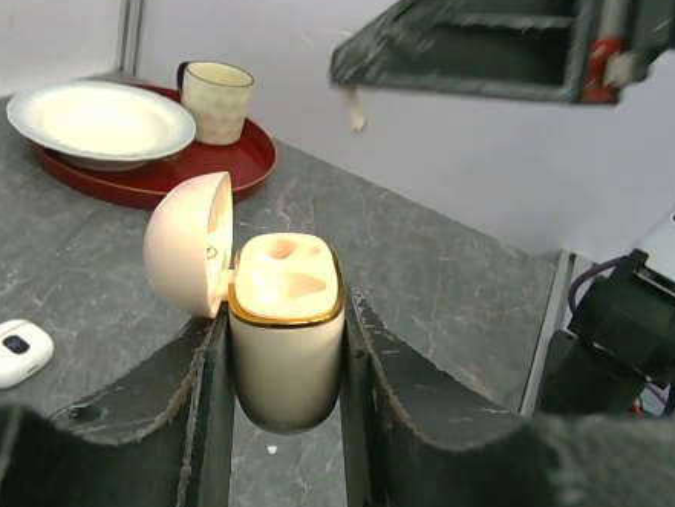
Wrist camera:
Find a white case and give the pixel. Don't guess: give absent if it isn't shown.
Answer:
(8, 353)
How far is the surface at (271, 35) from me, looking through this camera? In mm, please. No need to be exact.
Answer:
Estimated at 840 millimeters.
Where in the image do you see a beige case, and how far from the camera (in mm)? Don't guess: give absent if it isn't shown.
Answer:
(285, 369), 111 millimeters
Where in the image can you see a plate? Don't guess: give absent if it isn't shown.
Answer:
(106, 153)
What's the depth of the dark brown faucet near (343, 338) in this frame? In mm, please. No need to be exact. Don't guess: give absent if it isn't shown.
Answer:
absent
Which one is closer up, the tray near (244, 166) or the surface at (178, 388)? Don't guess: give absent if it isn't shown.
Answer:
The surface at (178, 388), by the look of it.
